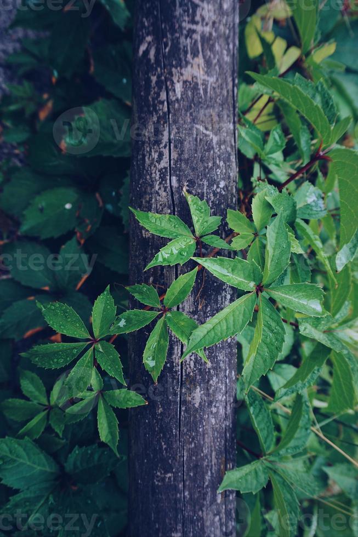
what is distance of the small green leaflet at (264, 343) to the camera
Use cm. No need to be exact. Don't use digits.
thirty centimetres
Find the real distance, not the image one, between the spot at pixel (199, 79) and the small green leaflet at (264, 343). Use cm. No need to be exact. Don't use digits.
twenty-five centimetres
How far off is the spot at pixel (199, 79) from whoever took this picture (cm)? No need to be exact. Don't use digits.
thirty-five centimetres
